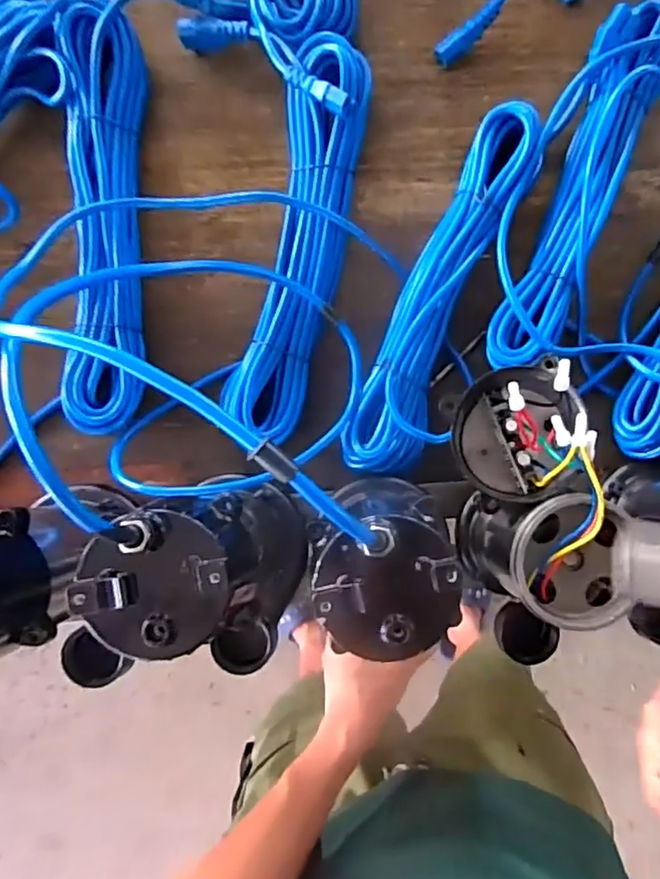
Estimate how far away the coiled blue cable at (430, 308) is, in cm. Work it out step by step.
Edge pixels: (523, 100), (369, 472)
Real size ≈ 36.3 cm
Size in pixels = √((523 − 369)² + (472 − 100)²) = 403 px
Focal length ≈ 610 px
Depth = focal length × real size / size in pixels = 610 × 36.3 / 403 = 54.9 cm
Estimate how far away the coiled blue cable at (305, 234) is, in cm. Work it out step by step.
Edge pixels: (344, 39), (259, 433)
Real size ≈ 35.5 cm
Size in pixels = √((344 − 259)² + (433 − 39)²) = 403 px
Depth = focal length × real size / size in pixels = 610 × 35.5 / 403 = 53.7 cm
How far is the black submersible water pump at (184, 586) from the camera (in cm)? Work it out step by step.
Edge pixels: (69, 586), (298, 586)
Real size ≈ 16.4 cm
Size in pixels = 298 − 69 = 229 px
Depth = focal length × real size / size in pixels = 610 × 16.4 / 229 = 43.7 cm
